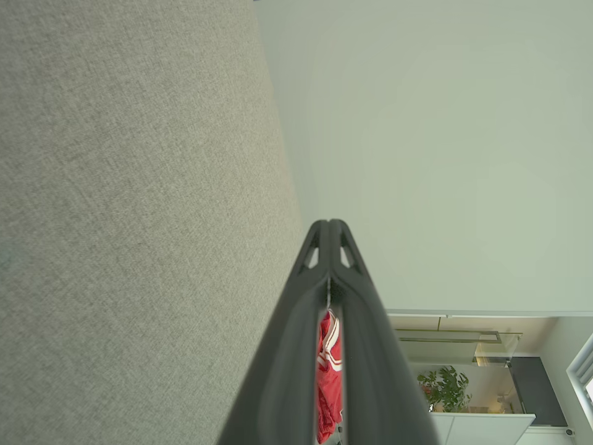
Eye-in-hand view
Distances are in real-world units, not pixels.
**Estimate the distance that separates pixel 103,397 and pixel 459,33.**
69.8cm

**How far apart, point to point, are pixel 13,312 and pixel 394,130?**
66.7cm

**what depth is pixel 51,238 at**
12.6cm

